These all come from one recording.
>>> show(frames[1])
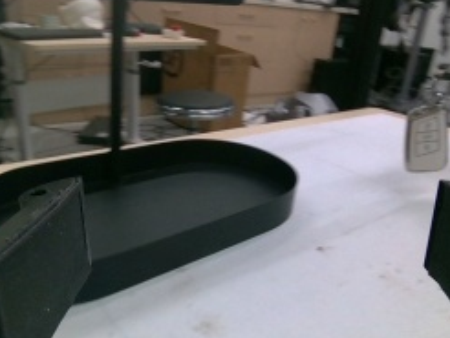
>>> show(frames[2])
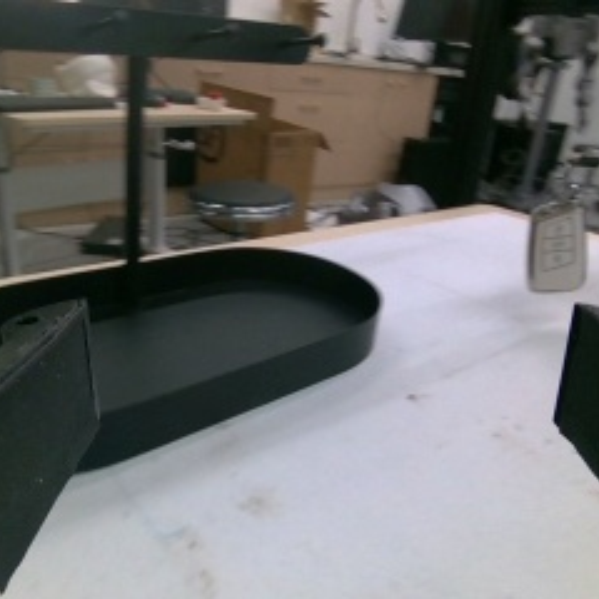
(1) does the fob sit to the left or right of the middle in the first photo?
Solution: right
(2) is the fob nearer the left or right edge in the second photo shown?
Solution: right
